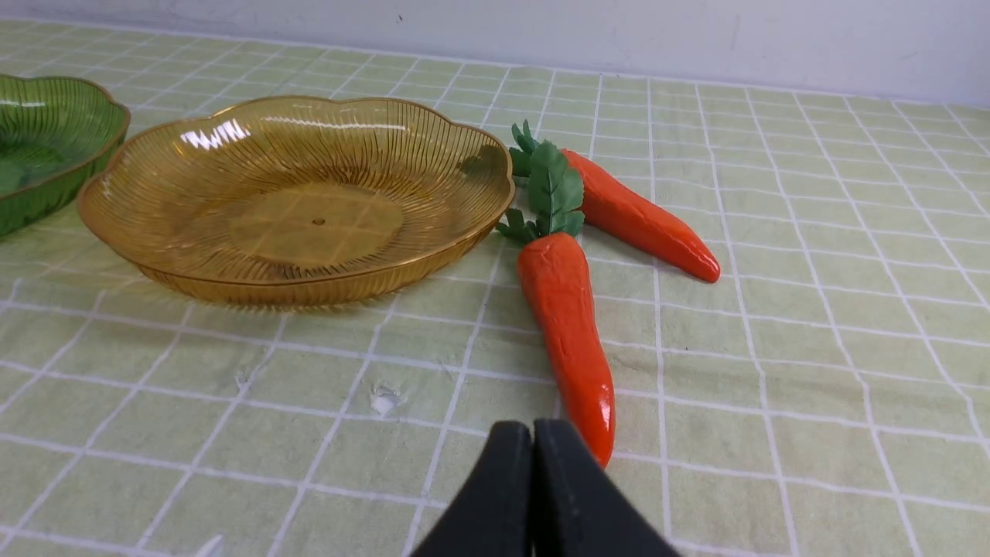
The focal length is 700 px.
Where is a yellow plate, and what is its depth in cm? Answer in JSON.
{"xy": [290, 202], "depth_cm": 47.5}
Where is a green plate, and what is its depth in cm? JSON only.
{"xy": [63, 121], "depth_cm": 50.3}
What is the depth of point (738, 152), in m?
0.591
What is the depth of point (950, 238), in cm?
48.8
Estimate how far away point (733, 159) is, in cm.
57.8
